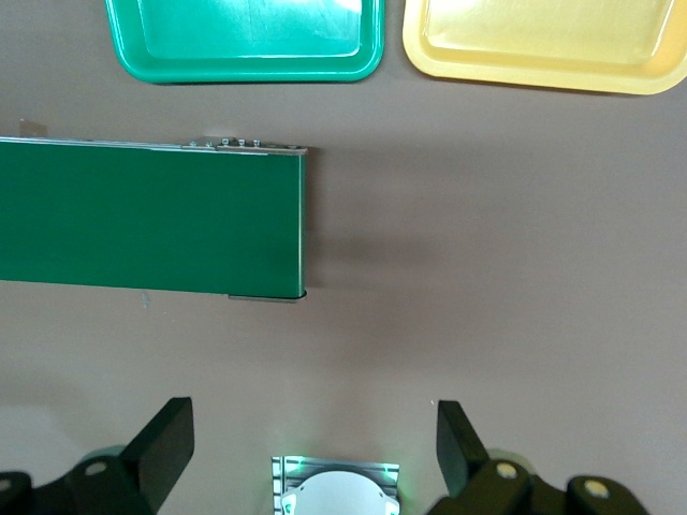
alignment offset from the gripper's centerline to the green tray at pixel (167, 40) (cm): left by 16.1, up by 24.5
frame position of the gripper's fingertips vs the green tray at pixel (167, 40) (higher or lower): lower
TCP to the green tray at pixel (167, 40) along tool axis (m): 0.271
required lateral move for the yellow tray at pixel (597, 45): right
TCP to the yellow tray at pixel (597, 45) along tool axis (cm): 24.9
